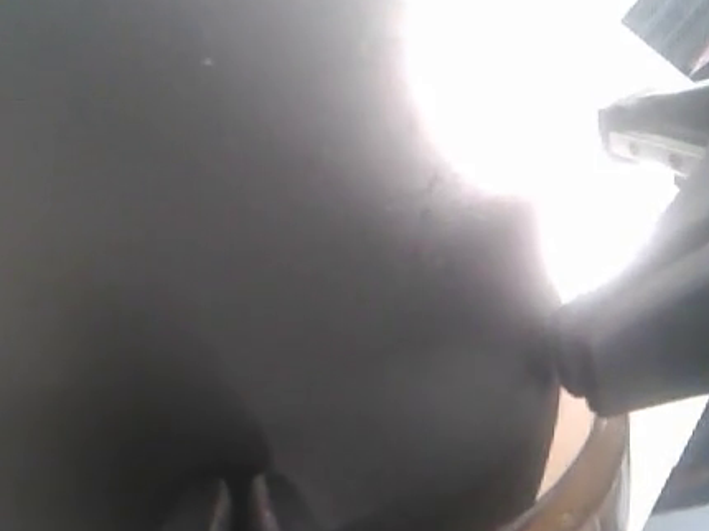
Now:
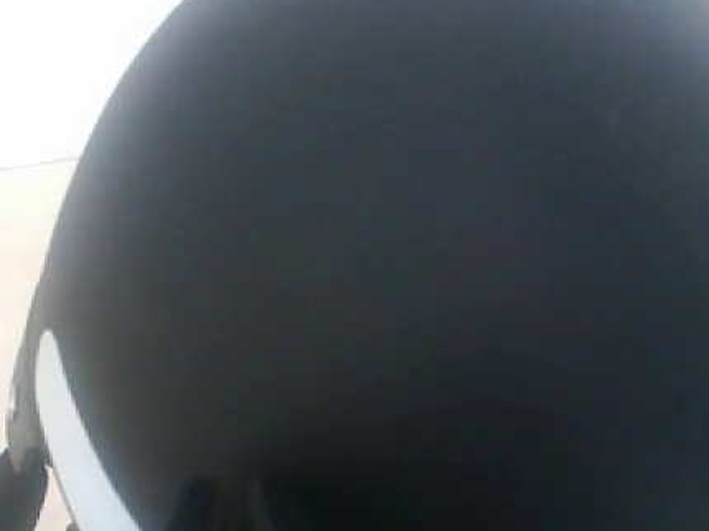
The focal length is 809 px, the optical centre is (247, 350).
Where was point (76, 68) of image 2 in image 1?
out of view
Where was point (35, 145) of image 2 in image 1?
out of view
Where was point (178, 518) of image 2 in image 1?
on the gripper
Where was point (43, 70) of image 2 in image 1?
out of view
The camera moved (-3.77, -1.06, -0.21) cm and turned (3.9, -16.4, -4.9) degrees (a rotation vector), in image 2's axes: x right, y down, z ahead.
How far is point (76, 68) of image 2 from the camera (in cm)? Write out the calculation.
Same point in image 1: out of view, so can't triangulate
Estimated depth ~ 60.3 cm
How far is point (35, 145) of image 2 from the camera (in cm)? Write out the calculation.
Same point in image 1: out of view, so can't triangulate
Estimated depth ~ 64.2 cm
